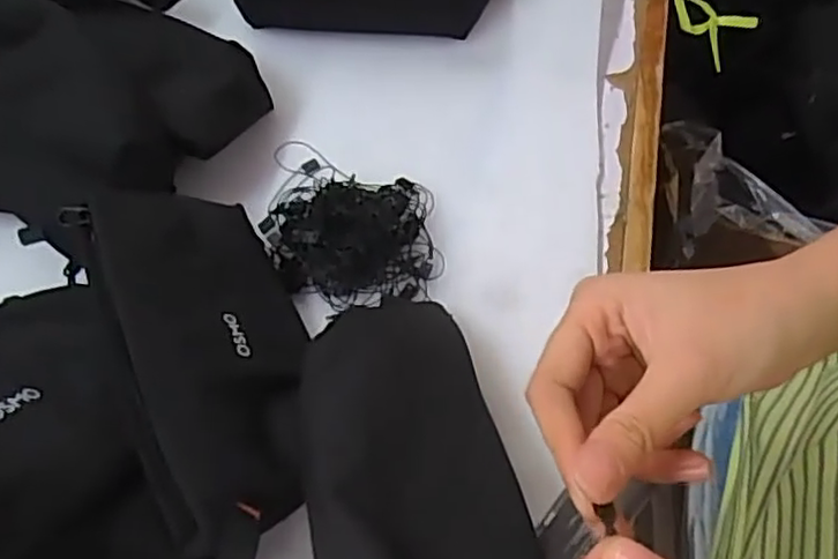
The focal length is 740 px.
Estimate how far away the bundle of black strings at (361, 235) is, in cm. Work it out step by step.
Endpoints: (258, 225), (427, 225)
Physical size ≈ 9.9 cm
Size in the image = 427 − 258 = 169 px
Depth = focal length × physical size ÷ size in the image = 740 × 9.9 ÷ 169 = 43.3 cm
